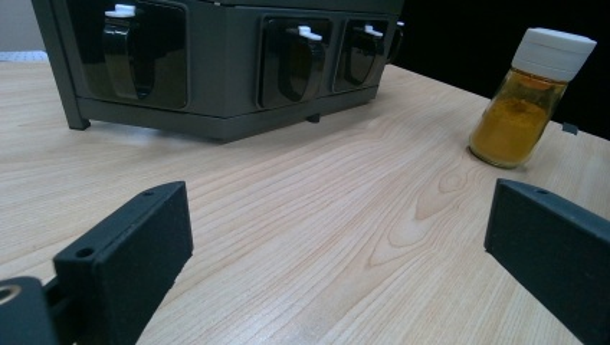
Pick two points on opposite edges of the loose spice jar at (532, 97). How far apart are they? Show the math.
True size ≈ 5.6 cm
Opposite edges: (504, 81), (554, 110)
Apparent size = √((554 - 504)² + (110 - 81)²) = 58 px
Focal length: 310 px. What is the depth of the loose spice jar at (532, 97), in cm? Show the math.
Distance from the camera = focal length · true size / apparent size = 310 · 5.6 / 58 = 29.9 cm
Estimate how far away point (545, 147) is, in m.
0.421
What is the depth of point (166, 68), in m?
0.249
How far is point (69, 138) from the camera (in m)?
0.266
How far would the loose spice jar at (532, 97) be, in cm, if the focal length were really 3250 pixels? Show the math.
Distance from the camera = focal length · true size / apparent size = 3250 · 5.6 / 58 = 313.8 cm
